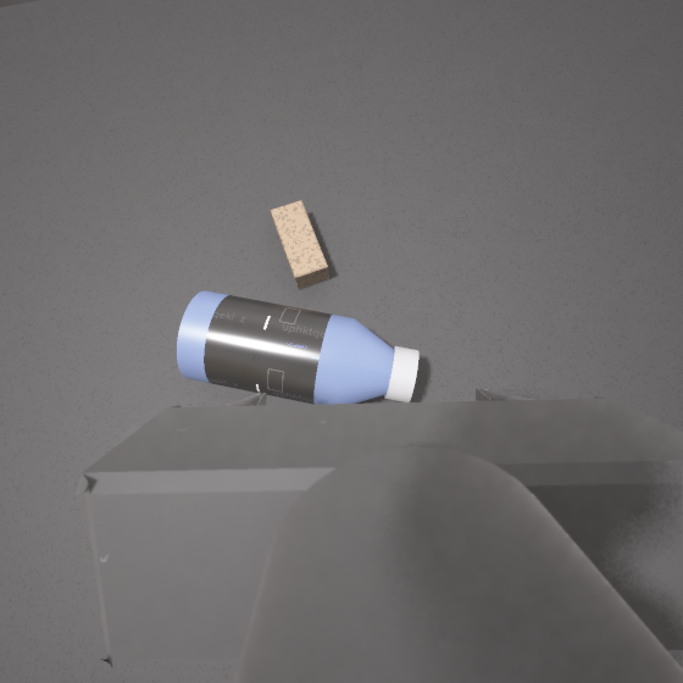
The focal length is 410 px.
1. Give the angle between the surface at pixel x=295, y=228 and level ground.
Around 0 deg
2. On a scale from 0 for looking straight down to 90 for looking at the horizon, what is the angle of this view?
Around 17 deg
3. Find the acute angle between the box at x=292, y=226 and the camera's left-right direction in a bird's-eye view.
Around 70 deg
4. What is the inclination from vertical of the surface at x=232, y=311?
Around 66 deg
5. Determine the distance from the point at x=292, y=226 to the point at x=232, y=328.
Around 91mm
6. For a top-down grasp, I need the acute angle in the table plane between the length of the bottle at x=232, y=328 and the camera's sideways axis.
Around 12 deg
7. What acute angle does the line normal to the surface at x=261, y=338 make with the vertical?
Around 4 deg
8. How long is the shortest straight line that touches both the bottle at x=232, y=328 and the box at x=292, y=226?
Around 24mm
